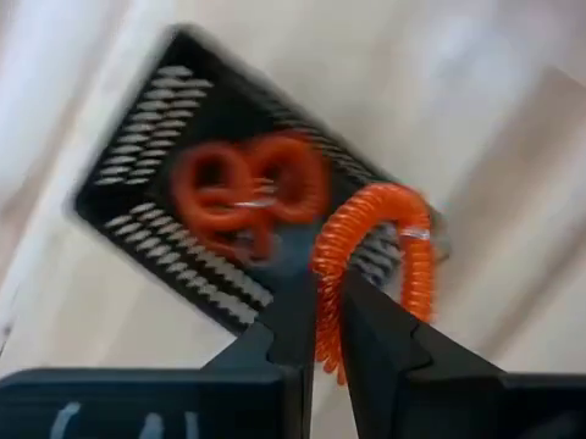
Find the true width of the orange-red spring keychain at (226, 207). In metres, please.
0.085

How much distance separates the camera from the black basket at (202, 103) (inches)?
9.2

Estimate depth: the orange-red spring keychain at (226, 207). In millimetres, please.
224

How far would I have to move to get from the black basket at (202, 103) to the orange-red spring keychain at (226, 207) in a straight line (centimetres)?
6.6

